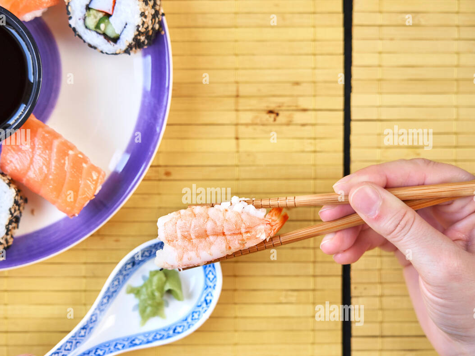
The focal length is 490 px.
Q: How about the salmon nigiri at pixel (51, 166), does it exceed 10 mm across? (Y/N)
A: Y.
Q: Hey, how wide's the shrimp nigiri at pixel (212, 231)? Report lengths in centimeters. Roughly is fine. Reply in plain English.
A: The breadth of the shrimp nigiri at pixel (212, 231) is about 2 cm.
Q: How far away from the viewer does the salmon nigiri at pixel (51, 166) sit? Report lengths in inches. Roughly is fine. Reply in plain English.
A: Relative to the camera, the salmon nigiri at pixel (51, 166) sits at a depth of 9 in.
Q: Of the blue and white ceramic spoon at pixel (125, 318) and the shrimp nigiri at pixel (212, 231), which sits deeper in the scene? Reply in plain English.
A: Between the blue and white ceramic spoon at pixel (125, 318) and the shrimp nigiri at pixel (212, 231), the object deeper in the scene is the blue and white ceramic spoon.
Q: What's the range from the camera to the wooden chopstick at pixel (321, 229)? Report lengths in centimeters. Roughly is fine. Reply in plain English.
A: Relative to the camera, the wooden chopstick at pixel (321, 229) sits at a depth of 22 cm.
